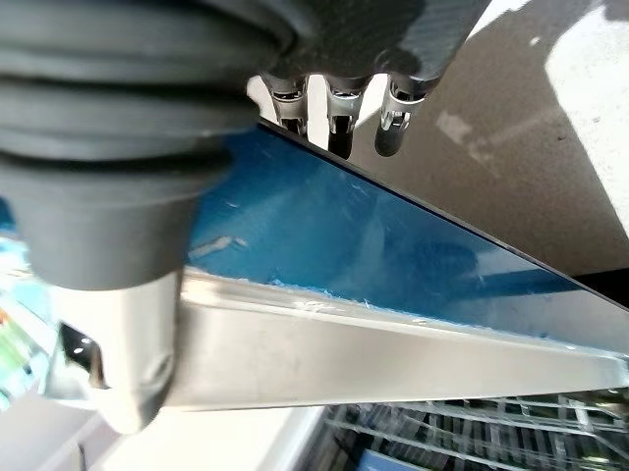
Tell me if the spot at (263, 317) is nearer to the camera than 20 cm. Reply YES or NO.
YES

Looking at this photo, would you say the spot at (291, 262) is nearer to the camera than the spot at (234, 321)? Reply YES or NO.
NO

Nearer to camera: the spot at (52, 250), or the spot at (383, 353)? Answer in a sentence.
Between the spot at (52, 250) and the spot at (383, 353), the one that comes first in depth is the spot at (52, 250).

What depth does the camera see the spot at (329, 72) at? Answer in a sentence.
In this image, the depth of the spot at (329, 72) is roughly 8.7 cm.

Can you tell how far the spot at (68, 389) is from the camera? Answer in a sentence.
In camera coordinates, the spot at (68, 389) has a depth of 10.0 cm.

